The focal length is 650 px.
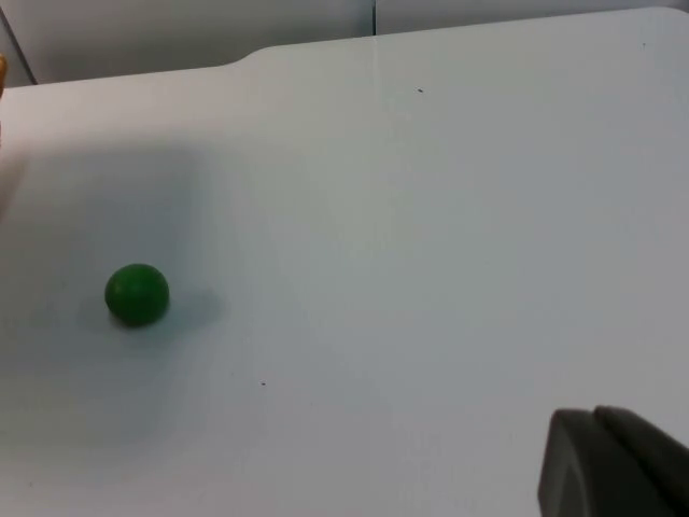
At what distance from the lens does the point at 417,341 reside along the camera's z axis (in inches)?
17.99

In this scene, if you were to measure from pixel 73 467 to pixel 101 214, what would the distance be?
9.22 inches

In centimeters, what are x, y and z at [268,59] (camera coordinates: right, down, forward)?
(-8.1, -23.7, 71.7)

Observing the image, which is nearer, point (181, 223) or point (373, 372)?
point (373, 372)

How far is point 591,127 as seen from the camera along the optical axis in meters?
0.60

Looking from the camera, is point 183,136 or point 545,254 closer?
point 545,254

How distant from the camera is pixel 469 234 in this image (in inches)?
20.64

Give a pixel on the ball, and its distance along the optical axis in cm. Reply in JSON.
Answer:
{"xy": [138, 294], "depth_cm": 45.7}

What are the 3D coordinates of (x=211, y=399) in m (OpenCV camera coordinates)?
(-0.088, 0.081, 0.437)

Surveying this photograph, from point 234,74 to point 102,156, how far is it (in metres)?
0.17

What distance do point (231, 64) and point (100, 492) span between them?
1.576 feet

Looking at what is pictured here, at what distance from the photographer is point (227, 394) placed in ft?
1.44

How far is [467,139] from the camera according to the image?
605 mm

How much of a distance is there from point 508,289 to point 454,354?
0.07 meters

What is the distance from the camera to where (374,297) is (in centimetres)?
48.6

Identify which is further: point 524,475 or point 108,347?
point 108,347

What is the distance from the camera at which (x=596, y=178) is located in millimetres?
559

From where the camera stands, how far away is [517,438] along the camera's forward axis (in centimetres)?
40.5
